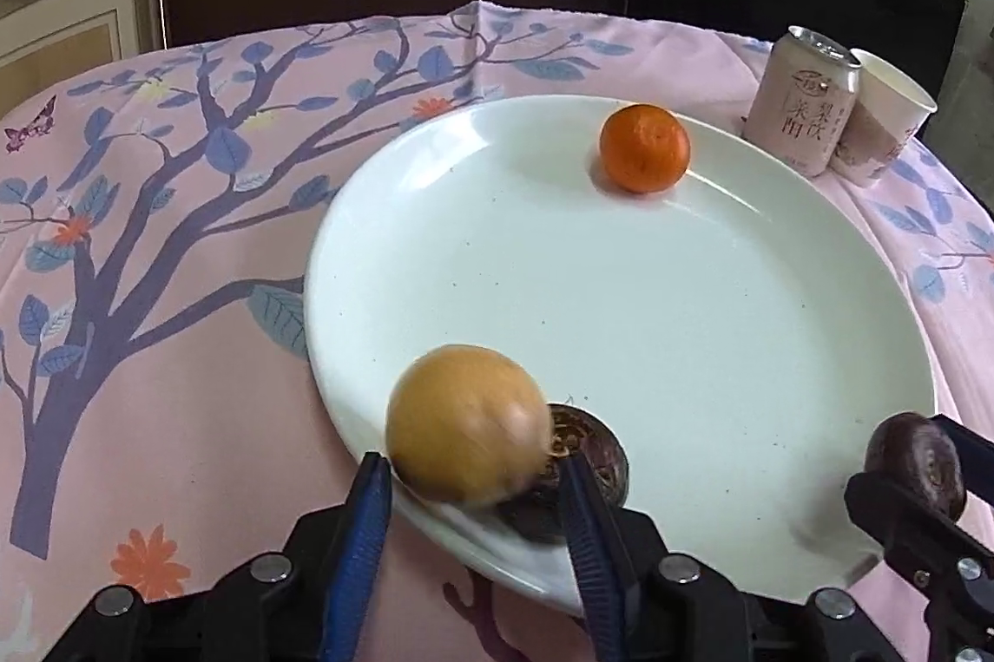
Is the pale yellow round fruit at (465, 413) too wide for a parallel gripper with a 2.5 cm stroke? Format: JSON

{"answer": true}

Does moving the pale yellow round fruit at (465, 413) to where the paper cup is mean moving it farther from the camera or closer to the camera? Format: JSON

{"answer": "farther"}

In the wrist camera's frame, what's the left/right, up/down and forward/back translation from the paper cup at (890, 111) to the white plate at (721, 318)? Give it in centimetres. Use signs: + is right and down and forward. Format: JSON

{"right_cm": -16.6, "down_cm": 14.0, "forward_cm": -3.6}

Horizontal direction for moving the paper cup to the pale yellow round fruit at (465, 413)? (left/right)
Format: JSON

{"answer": "left"}

